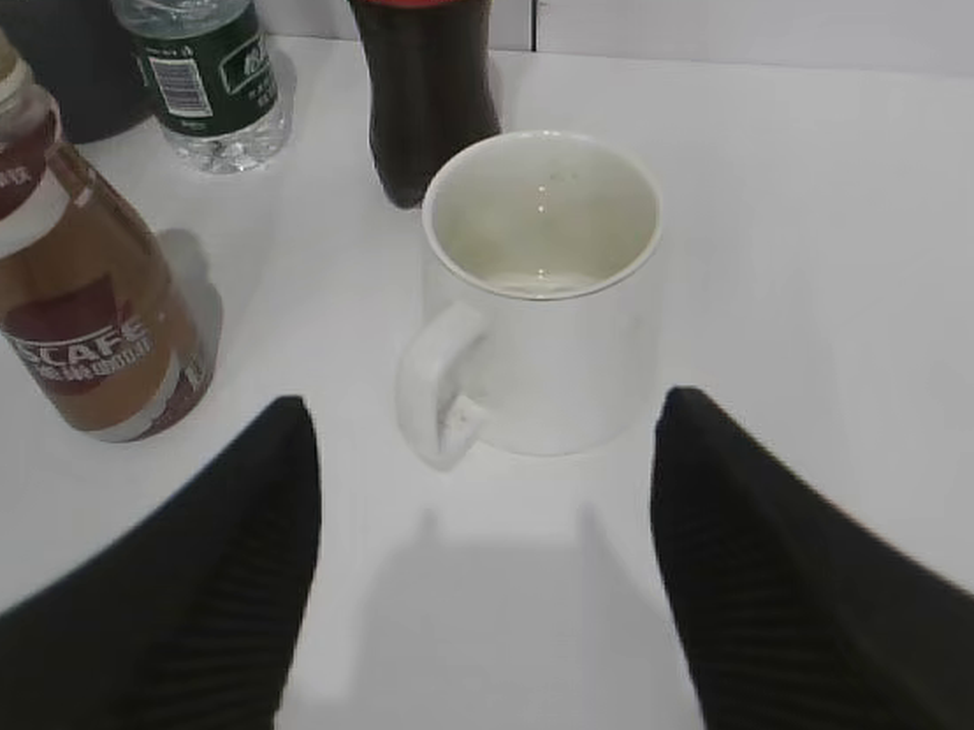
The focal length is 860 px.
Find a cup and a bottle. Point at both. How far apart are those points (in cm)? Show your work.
Cup: pixel (531, 359), depth ≈ 26.8 cm
Bottle: pixel (74, 280), depth ≈ 26.1 cm
Difference across the image ≈ 14.0 cm
Depth difference = 26.8 − 26.1 = 0.7 cm
Distance = √(difference across the image² + depth difference²) = √(14.0² + 0.7²) = 14.0 cm
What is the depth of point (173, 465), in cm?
31.1
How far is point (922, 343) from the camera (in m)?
0.34
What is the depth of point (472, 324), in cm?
26.0
